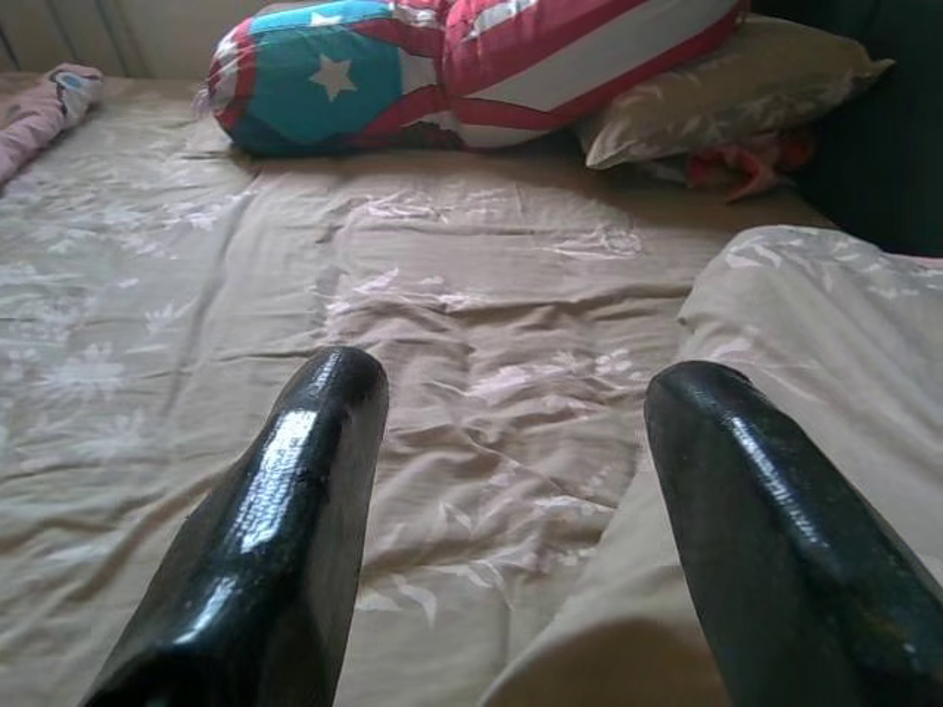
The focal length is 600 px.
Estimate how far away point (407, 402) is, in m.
0.574
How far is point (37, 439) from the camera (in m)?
0.510
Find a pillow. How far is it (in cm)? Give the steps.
Position in the image: (781, 72)
Endpoints: (588, 118), (863, 48)
Size in the image = √((863 - 588)² + (118 - 48)²) = 284 px
Physical size ≈ 40.2 cm
Depth = focal length × physical size / size in the image = 600 × 40.2 / 284 = 84.9 cm
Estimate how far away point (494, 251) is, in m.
0.803
